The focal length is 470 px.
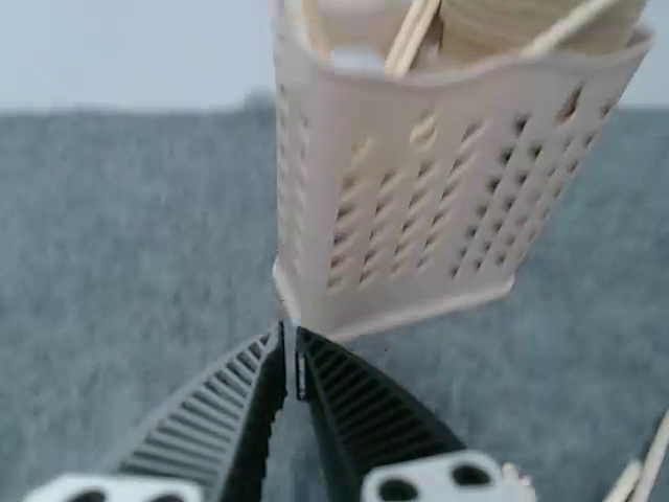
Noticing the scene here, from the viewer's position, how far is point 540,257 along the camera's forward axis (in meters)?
0.29

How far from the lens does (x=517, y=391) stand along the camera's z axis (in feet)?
0.76

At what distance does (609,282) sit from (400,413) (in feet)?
0.81

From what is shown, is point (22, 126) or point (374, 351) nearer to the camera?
point (374, 351)

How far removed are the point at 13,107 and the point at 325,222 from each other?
0.35m

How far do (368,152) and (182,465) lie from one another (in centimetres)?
11.3

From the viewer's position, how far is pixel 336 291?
215mm

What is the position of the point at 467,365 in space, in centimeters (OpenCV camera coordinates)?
(6.8, 5.6, 23.9)

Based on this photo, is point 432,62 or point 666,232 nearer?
point 432,62

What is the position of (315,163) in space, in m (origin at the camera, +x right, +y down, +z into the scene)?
(-0.006, -0.031, 0.161)

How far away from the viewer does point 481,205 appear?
20.4 cm

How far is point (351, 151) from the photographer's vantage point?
157 millimetres

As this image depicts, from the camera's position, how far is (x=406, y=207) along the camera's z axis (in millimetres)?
187

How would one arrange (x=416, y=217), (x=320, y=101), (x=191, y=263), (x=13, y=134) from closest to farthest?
(x=320, y=101)
(x=416, y=217)
(x=191, y=263)
(x=13, y=134)

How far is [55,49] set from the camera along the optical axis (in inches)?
14.81

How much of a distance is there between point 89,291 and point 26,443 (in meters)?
0.08

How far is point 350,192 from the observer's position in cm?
17.1

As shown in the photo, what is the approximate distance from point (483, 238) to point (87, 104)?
1.176ft

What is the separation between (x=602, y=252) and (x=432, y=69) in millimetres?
172

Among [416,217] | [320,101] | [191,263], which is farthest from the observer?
[191,263]

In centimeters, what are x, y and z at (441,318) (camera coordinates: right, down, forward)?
(5.9, 3.5, 25.7)

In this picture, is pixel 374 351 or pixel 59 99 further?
pixel 59 99

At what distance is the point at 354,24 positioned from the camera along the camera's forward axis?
0.689 ft
